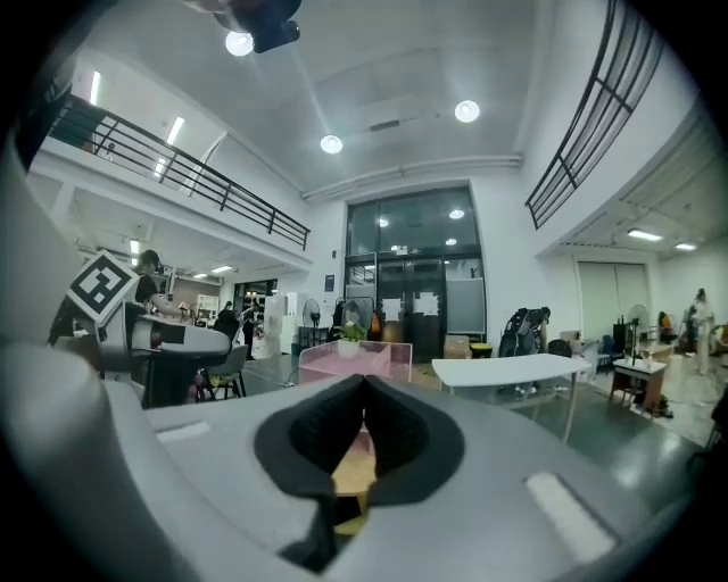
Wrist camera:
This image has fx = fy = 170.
- Out of the organizer at column 354, row 360 and point column 476, row 229, which one is the farther away?
A: point column 476, row 229 B: the organizer at column 354, row 360
- A
- Point column 333, row 192 closer than 680 cm to the lens?
A: No B: Yes
- B
- Point column 420, row 192: how much farther than point column 466, row 159?
A: 212 cm B: 107 cm
- B
- what is distance of point column 396, row 255 to the camera
A: 217 cm B: 420 cm
- B
